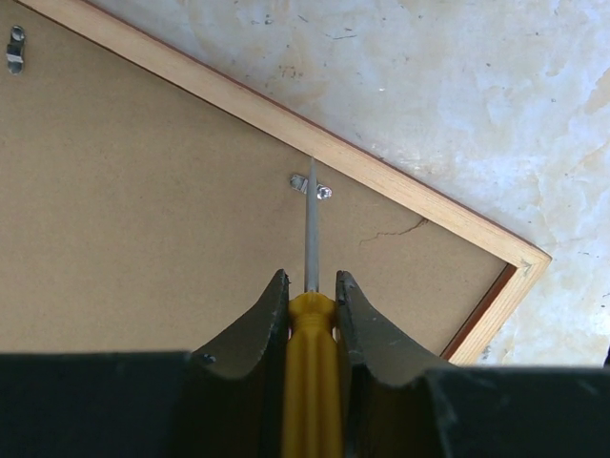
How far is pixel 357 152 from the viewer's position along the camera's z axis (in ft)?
0.686

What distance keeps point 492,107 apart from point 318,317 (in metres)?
0.167

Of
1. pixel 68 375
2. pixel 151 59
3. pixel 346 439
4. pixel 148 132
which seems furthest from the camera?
pixel 148 132

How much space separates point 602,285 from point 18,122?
13.70 inches

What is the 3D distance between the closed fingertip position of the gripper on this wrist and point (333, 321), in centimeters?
3.8

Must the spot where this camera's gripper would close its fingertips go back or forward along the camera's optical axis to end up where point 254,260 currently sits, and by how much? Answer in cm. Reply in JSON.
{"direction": "forward", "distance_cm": 9.2}

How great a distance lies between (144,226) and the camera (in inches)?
9.40

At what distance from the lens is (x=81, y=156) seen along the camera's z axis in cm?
22.8

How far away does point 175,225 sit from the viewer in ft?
0.779

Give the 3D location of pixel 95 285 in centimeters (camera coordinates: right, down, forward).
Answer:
(-12.7, 3.5, 25.3)

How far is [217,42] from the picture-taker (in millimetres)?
214

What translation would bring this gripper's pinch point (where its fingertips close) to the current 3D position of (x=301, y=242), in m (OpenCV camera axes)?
(-0.006, -0.011, 0.087)

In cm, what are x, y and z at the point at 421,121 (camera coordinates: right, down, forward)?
(6.3, -5.8, 22.0)

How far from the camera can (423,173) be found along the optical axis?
8.98 inches

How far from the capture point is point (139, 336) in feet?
0.861

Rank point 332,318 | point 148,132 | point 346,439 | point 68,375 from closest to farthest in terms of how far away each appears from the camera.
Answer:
1. point 68,375
2. point 346,439
3. point 332,318
4. point 148,132

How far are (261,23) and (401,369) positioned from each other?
19.6cm

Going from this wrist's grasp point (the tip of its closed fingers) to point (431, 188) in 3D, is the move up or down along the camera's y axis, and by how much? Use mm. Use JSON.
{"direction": "up", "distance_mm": 42}

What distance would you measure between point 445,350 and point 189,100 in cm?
20.7

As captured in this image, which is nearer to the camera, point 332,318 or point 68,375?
point 68,375

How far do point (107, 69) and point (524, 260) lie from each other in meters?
0.244

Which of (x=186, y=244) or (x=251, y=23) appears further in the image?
(x=186, y=244)

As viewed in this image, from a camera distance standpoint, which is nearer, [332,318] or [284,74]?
[332,318]

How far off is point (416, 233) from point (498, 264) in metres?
0.051

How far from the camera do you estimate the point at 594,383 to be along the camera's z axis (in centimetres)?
3.2

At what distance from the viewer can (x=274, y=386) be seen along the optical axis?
7.4cm

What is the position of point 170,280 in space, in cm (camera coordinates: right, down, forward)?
(-8.1, 3.1, 24.8)
